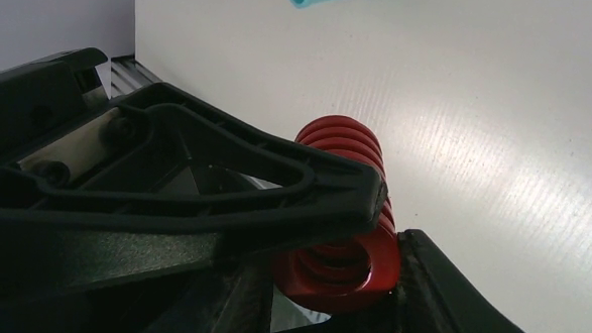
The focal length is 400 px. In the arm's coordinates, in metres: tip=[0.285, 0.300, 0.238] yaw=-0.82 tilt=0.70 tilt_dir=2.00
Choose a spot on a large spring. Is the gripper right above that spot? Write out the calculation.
Large spring: at (348, 258)
Spot straight below the gripper: (326, 249)
Offset right in the picture ≈ 0.010 m
Offset up in the picture ≈ 0.005 m, ignoring height (the point only appears below the landing spot because of the viewpoint)
Picture right, in the arm's axes = (cos(yaw), sin(yaw)) = (cos(-0.82), sin(-0.82)) = (0.682, -0.731)
Picture up, in the arm's axes = (-sin(yaw), cos(yaw)) = (0.731, 0.682)
Move = offset right × picture right + offset up × picture up = 0.010 × (0.682, -0.731) + 0.005 × (0.731, 0.682) = (0.010, -0.004) m
Target = tip + move = (0.285, 0.300) + (0.010, -0.004) = (0.295, 0.296) m
Distance to move = √(0.010² + (-0.004)²) = 0.011 m
Lined up (within 0.02 m)? 0.011 < 0.02, so yes
